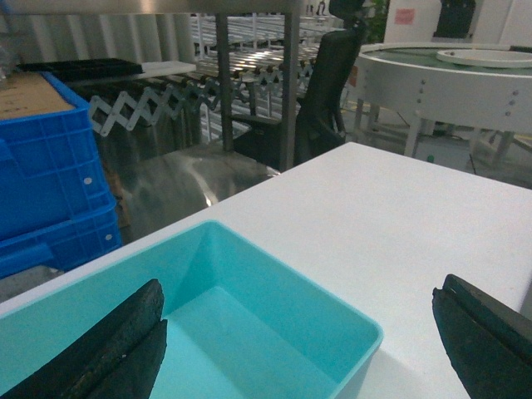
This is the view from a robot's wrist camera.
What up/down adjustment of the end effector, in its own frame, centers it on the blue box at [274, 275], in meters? down 0.164 m
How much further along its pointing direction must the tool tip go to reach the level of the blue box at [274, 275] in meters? approx. 0.185 m
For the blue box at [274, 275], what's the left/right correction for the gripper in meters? left 0.006 m
